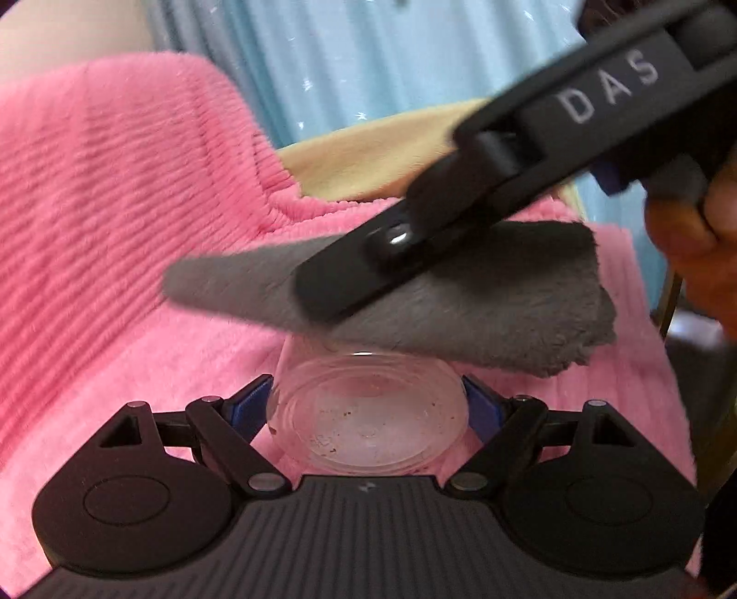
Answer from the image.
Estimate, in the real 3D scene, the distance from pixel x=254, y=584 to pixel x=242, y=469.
3.2 centimeters
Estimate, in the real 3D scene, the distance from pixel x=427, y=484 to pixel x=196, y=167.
55.9 centimeters
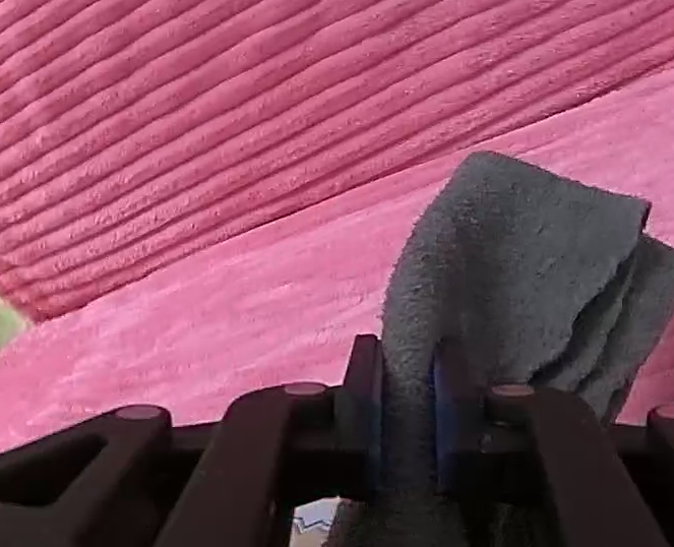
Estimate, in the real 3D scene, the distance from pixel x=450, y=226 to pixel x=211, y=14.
39.0 centimeters
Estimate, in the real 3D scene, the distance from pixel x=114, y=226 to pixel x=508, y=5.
32.6 centimeters
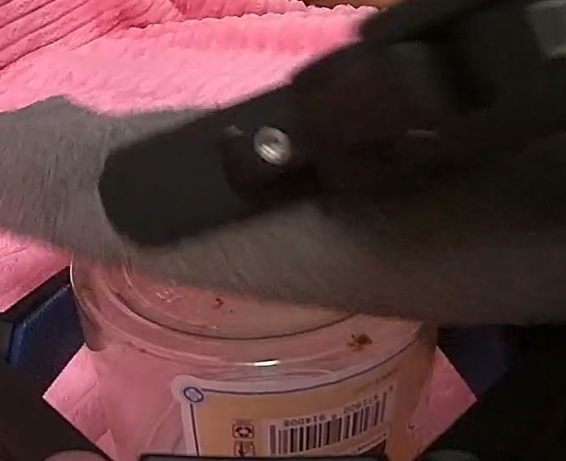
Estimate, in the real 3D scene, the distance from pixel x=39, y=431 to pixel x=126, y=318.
4.3 centimeters
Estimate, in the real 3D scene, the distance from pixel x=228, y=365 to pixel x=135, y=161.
3.8 centimeters
